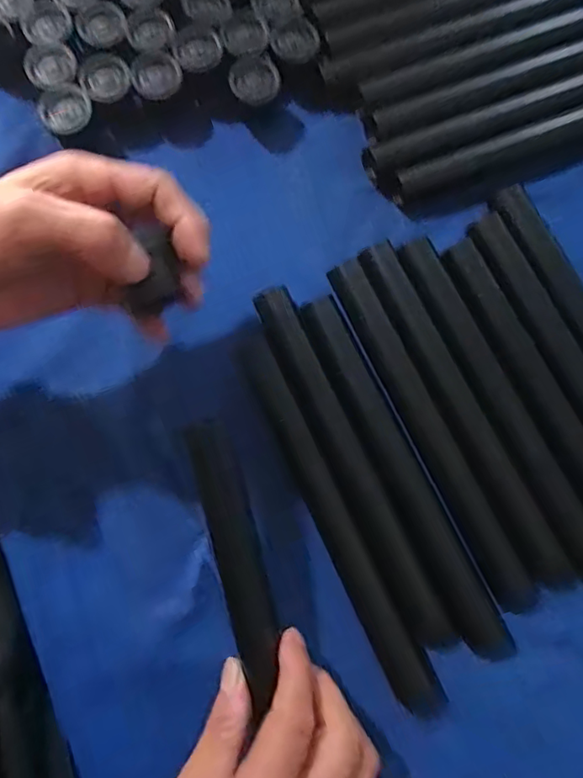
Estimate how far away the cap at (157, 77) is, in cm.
39.1
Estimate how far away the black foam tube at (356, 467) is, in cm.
34.8
